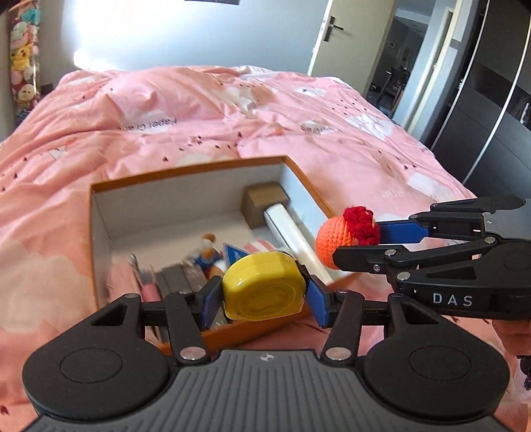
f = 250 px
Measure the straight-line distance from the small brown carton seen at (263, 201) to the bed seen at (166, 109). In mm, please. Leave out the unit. 445
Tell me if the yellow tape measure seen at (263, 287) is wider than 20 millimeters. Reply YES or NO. YES
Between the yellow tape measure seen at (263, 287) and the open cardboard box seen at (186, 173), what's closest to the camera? yellow tape measure
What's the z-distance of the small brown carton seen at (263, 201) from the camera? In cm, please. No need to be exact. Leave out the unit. 38
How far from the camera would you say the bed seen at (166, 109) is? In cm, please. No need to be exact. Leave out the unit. 60
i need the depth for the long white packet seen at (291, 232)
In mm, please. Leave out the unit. 357
